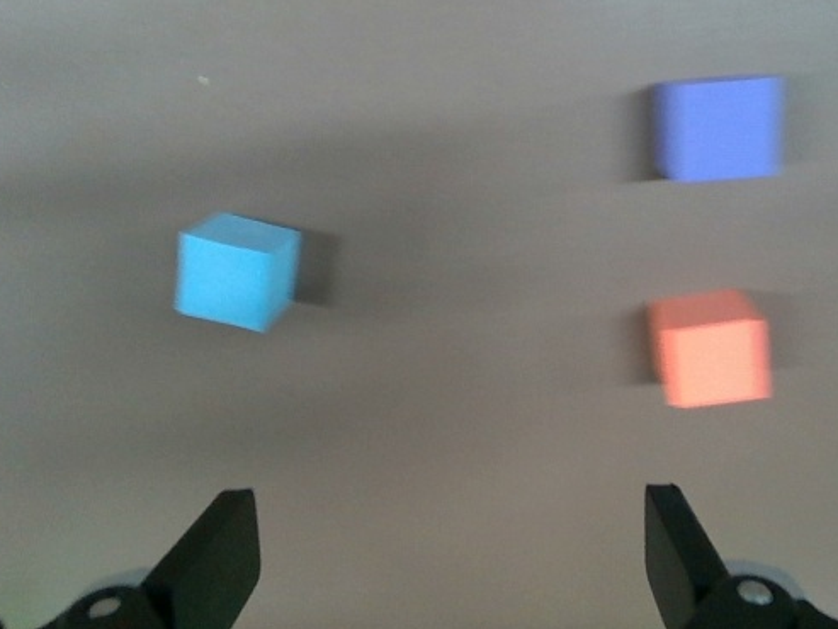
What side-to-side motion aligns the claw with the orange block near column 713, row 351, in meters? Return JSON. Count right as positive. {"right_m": 0.162}
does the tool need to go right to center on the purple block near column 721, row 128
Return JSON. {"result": true}
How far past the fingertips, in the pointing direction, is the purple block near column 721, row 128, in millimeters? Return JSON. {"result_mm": 251}
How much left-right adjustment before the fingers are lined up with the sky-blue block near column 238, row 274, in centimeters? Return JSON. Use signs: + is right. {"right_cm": -16.3}
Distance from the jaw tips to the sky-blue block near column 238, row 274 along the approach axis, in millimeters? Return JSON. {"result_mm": 293}
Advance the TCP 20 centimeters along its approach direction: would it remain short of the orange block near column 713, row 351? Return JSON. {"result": true}
